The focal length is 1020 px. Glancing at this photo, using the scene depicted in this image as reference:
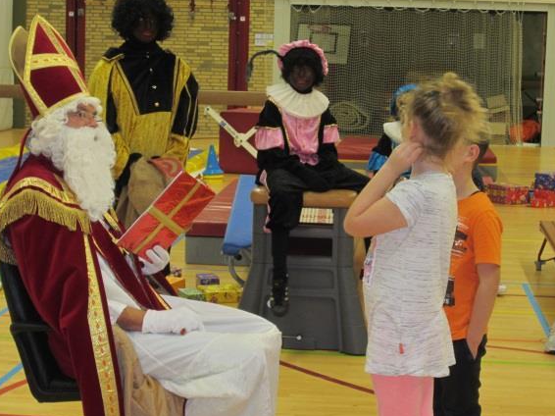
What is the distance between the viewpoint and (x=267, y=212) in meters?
5.41

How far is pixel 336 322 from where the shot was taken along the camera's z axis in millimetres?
5452

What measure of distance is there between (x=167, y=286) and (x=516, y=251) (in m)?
5.14

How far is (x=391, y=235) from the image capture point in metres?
2.92

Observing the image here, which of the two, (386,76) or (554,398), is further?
(386,76)

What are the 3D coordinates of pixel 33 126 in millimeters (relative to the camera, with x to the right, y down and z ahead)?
(-805, -270, 3373)

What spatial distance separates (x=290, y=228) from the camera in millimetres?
5222

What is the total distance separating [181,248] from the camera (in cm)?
824

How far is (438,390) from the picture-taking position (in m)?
3.47

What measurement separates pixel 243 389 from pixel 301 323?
2.27 meters

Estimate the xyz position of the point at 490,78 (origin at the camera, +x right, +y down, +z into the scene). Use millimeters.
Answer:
(3729, -2272, 17751)

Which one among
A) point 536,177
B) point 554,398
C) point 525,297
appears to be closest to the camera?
point 554,398

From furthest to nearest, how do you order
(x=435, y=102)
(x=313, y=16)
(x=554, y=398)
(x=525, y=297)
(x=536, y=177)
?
1. (x=313, y=16)
2. (x=536, y=177)
3. (x=525, y=297)
4. (x=554, y=398)
5. (x=435, y=102)

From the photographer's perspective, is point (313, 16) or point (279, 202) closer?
point (279, 202)

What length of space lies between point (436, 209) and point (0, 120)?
16038 mm

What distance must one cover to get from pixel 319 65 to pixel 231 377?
103 inches

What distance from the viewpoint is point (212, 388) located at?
3.22 metres

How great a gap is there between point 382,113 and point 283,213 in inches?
507

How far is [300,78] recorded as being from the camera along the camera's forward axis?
17.7 feet

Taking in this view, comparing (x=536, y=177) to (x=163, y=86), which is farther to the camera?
(x=536, y=177)

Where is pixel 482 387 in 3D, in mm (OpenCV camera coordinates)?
(996, 868, 4923)

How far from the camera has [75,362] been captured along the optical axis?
3.12 meters

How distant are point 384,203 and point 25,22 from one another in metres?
16.7
